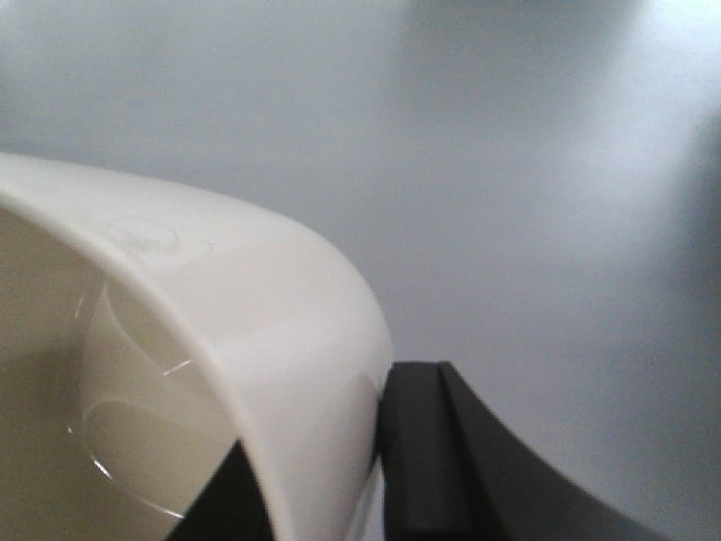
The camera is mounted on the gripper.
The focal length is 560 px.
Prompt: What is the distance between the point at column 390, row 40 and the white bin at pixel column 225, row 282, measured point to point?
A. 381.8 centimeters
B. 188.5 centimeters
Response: B

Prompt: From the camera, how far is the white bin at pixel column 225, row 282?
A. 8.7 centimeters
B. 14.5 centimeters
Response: A

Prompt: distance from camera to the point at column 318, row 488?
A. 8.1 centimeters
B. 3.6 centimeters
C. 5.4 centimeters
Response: A

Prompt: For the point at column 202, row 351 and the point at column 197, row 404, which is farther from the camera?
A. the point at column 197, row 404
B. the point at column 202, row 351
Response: A

